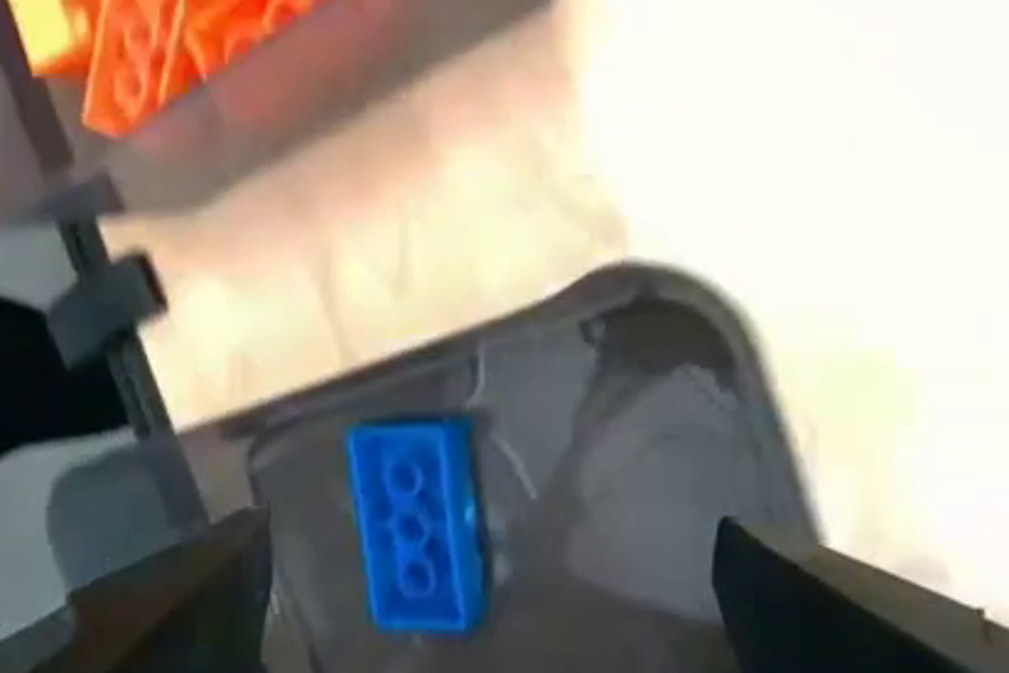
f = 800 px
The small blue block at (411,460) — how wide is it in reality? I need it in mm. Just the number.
38
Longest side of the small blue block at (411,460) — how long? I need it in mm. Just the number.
65
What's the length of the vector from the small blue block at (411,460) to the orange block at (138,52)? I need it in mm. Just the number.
156
